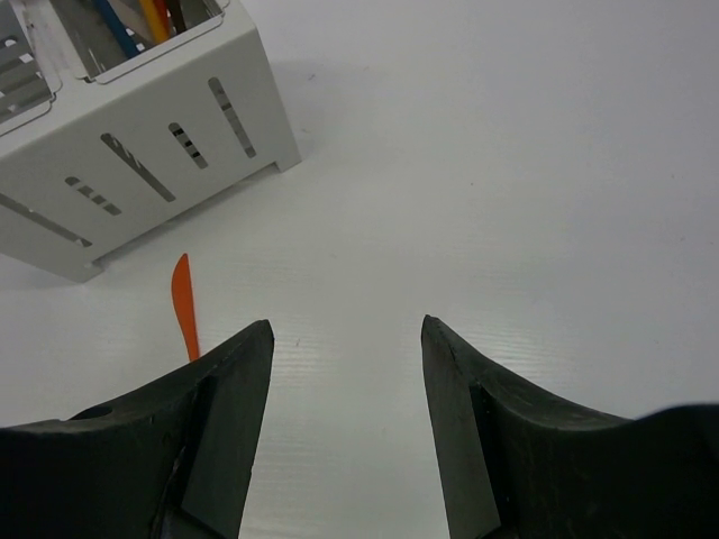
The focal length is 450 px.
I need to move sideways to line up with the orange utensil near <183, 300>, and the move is twelve centimetres left.
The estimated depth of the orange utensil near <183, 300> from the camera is thirty-two centimetres.
